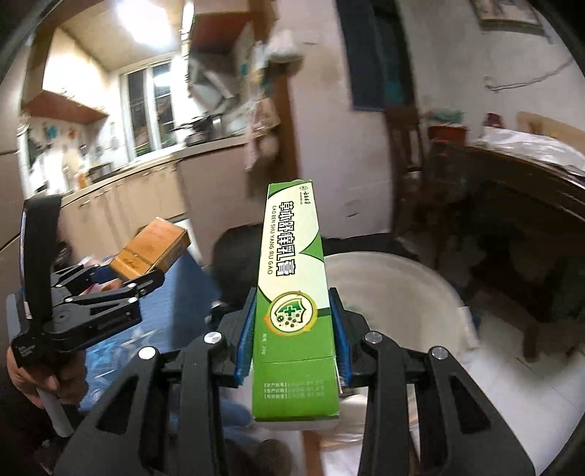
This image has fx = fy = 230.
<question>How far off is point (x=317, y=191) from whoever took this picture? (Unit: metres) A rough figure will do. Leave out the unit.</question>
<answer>1.12</answer>
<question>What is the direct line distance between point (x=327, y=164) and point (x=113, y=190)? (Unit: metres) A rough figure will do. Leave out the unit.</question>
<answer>2.06</answer>
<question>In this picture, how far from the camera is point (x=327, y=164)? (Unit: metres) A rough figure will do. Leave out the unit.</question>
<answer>1.08</answer>
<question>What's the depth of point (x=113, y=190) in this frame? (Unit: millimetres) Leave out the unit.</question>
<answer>1638</answer>
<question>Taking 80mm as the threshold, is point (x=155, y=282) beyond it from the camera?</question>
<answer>yep</answer>
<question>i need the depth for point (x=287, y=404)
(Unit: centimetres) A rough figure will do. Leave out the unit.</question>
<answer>7</answer>
